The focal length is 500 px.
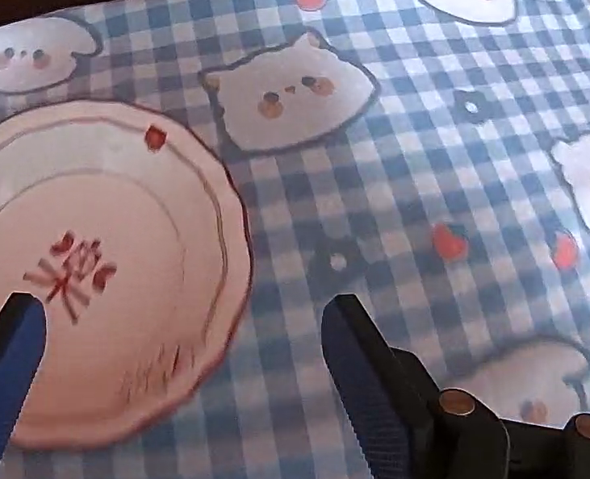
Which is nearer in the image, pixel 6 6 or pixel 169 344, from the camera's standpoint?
pixel 169 344

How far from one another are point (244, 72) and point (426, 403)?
268mm

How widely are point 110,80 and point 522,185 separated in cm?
27.2

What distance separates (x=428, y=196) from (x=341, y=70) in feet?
0.33

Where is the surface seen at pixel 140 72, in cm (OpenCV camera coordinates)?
(-9.8, -10.7, 29.6)

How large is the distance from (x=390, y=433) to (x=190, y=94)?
0.26 metres

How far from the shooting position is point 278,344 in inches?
9.35

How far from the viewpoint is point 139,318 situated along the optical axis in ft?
0.75

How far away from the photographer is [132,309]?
229 mm

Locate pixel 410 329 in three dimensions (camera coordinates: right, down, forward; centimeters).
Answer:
(6.0, 4.6, 24.7)

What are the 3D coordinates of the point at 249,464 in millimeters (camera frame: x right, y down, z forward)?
(-16, 104, 213)

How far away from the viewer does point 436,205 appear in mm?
277

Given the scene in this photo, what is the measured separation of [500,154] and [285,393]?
0.639 ft

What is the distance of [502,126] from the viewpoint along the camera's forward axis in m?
0.31

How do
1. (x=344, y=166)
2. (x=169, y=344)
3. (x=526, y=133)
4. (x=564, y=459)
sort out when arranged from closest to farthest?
(x=564, y=459) → (x=169, y=344) → (x=344, y=166) → (x=526, y=133)

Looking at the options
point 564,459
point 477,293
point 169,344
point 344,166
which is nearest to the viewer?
point 564,459

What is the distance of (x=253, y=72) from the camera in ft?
1.00

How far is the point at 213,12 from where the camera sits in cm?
31.1

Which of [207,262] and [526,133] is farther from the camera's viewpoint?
[526,133]

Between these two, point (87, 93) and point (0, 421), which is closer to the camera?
point (0, 421)

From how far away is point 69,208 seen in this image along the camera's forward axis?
0.24 meters

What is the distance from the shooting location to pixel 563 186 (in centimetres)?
29.2

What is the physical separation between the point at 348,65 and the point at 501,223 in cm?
14.1
